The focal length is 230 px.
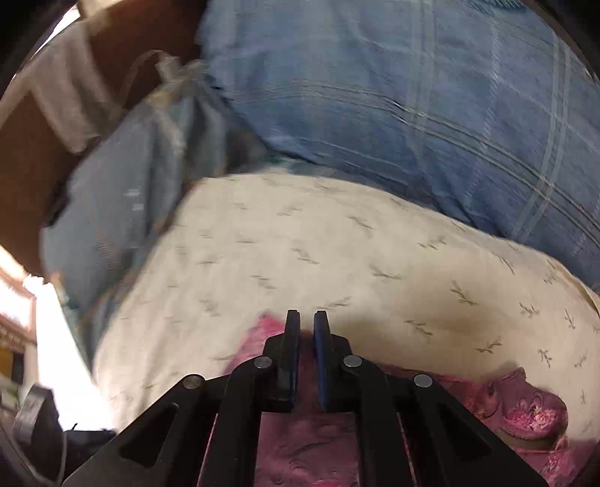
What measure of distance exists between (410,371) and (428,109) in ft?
0.826

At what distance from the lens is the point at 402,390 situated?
65 mm

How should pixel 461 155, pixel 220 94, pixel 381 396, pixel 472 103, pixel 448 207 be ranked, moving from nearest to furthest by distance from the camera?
1. pixel 381 396
2. pixel 472 103
3. pixel 461 155
4. pixel 448 207
5. pixel 220 94

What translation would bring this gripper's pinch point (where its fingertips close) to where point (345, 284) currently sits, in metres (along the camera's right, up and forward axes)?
(0.035, 0.012, 0.062)

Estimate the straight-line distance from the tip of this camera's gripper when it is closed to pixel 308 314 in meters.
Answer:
0.059

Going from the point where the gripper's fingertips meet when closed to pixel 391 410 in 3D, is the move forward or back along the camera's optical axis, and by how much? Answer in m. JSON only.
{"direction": "back", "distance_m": 0.078}

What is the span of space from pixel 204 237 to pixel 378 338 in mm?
221

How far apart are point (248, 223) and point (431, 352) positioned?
0.218 meters

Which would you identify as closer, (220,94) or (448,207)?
(448,207)

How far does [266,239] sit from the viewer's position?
0.233 meters

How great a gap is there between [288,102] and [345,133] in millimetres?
103

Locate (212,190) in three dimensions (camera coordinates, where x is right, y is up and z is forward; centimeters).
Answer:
(-12.8, 9.2, 30.0)

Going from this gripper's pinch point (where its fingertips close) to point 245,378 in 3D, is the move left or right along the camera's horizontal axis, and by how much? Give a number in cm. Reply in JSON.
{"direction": "left", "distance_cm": 2.0}

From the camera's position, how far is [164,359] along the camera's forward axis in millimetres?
206

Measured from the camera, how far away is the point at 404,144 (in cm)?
22.8

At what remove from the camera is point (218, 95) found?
0.312 metres

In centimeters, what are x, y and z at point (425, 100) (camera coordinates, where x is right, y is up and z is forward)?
(13.2, 16.6, 18.1)

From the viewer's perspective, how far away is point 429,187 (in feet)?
0.780

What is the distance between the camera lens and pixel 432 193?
23.8 centimetres

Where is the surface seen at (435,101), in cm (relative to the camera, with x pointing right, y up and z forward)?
(14.1, 16.3, 17.5)

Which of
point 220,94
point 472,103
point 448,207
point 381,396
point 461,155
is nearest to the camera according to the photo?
point 381,396

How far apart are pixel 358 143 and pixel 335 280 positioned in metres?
0.183

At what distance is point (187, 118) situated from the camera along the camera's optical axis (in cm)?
30.2

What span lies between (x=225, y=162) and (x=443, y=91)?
0.314 metres

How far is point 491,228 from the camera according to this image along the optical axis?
0.205 metres

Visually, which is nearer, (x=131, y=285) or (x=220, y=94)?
(x=131, y=285)

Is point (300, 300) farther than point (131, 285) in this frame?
No
